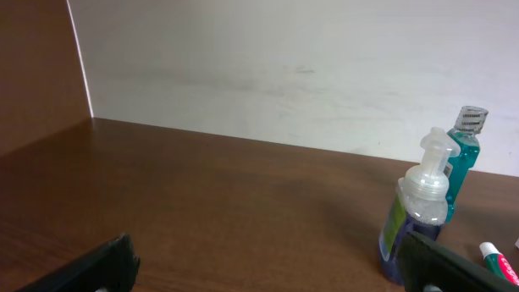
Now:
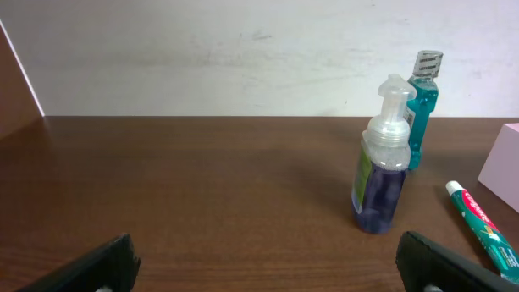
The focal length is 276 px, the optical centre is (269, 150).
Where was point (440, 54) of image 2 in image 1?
[485, 112]
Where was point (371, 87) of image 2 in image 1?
[406, 132]
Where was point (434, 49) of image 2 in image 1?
[479, 106]
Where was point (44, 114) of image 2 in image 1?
[93, 116]
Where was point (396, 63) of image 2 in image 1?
[434, 111]
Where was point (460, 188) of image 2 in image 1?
[495, 251]
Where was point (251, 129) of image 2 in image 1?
[281, 156]
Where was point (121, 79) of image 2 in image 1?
[167, 93]
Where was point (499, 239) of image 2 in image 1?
out of view
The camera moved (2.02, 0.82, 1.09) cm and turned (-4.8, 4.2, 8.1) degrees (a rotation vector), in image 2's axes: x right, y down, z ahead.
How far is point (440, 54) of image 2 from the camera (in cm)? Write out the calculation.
In image 1: (485, 112)
Lens distortion: small
Without the rotation = (485, 112) rotated by (4.8, -4.2, -8.1) degrees = (449, 63)
Disparity in x = 449 - 440 = 9 px, too small to triangulate
Depth by eye: about 36.8 cm
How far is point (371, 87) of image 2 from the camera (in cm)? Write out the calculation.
In image 1: (406, 132)
Lens distortion: small
Without the rotation = (406, 132) rotated by (4.8, -4.2, -8.1) degrees = (378, 92)
Disparity in x = 378 - 371 = 7 px, too small to triangulate
Depth by eye: about 59.1 cm
